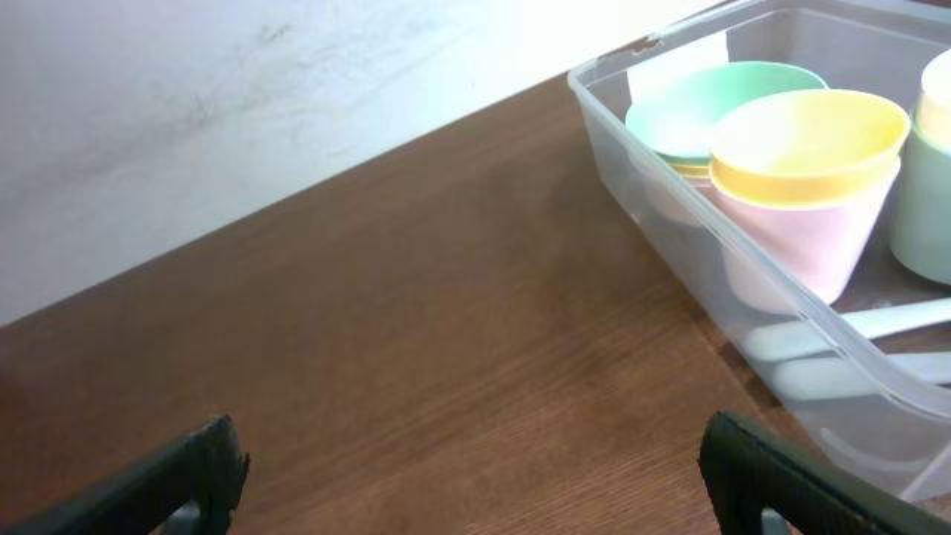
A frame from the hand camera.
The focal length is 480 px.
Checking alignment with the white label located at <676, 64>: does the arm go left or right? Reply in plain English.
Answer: Relative to the gripper, the white label located at <676, 64> is on the right.
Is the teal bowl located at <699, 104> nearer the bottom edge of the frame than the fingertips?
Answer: No.
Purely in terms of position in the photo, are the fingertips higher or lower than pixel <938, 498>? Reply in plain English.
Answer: In the photo, the fingertips appear higher than pixel <938, 498>.
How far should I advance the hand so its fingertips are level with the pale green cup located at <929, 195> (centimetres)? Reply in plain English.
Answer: The remaining forward travel before the fingers are even with the pale green cup located at <929, 195> is 14.4 cm.
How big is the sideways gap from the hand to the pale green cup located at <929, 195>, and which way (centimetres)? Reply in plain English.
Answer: The sideways correction needed to align the end effector with the pale green cup located at <929, 195> is 21.0 cm to the right.
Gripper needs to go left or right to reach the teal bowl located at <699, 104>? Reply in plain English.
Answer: To bring the tool in line with the teal bowl located at <699, 104>, nudge it right.
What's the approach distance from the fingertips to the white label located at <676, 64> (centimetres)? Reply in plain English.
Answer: Projected onto the approach axis, the distance from the fingertips to the white label located at <676, 64> comes to 33.1 cm.
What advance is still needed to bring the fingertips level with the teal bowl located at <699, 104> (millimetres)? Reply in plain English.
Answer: The axial distance from the jaws to the teal bowl located at <699, 104> is 311 mm.
